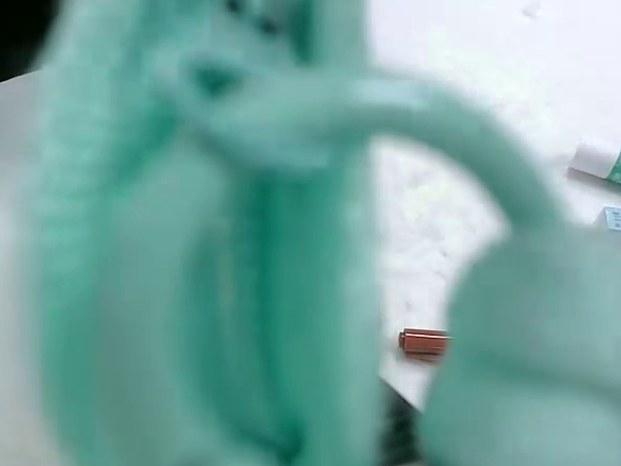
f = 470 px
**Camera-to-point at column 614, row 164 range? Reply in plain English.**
The point at column 614, row 164 appears at a camera distance of 10.9 inches.

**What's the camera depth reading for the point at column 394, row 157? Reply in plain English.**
Measured from the camera, the point at column 394, row 157 is 12.3 inches away.

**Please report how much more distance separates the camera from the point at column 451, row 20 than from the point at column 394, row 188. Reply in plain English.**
How much farther the point at column 451, row 20 is than the point at column 394, row 188 from the camera: 3.7 inches.

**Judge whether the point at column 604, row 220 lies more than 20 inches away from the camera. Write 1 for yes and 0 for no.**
0

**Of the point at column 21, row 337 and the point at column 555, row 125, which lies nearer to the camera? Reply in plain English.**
The nearer to the camera, of the point at column 21, row 337 and the point at column 555, row 125, is the point at column 21, row 337.

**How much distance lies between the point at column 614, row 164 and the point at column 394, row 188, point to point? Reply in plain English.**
Between the point at column 614, row 164 and the point at column 394, row 188, the distance is 4.9 inches.

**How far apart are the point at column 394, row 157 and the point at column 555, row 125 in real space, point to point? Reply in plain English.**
A string stretched from the point at column 394, row 157 to the point at column 555, row 125 would measure 4.3 inches.

